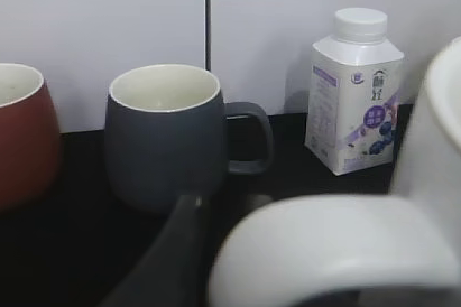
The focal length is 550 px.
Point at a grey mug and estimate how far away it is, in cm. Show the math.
Location: (165, 156)
Edges: (105, 158), (247, 103)
Apparent size = √((247 - 105)² + (158 - 103)²) = 152 px
Actual size ≈ 10.8 cm
Distance = focal length × actual size / apparent size = 550 × 10.8 / 152 = 39.1 cm
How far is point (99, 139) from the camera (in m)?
0.48
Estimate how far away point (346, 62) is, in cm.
41.2
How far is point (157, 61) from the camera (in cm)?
48.9
